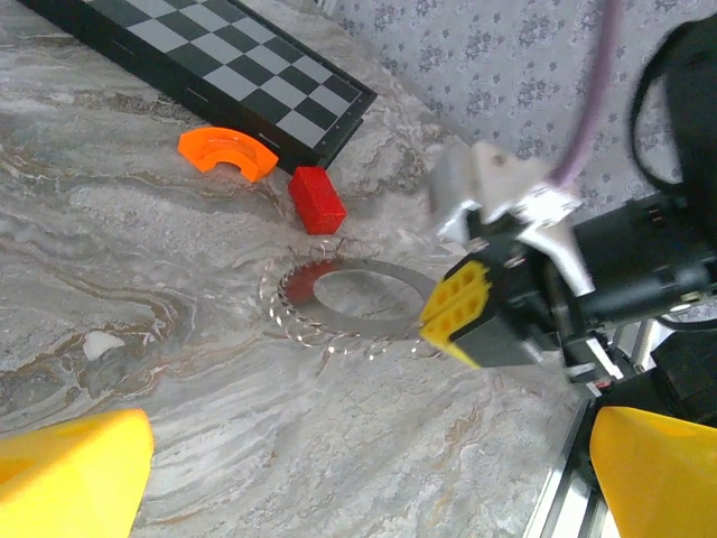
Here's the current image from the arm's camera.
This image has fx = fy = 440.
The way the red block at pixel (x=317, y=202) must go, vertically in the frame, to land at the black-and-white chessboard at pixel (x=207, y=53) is up.
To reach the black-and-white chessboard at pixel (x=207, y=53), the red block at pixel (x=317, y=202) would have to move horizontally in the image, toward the left.
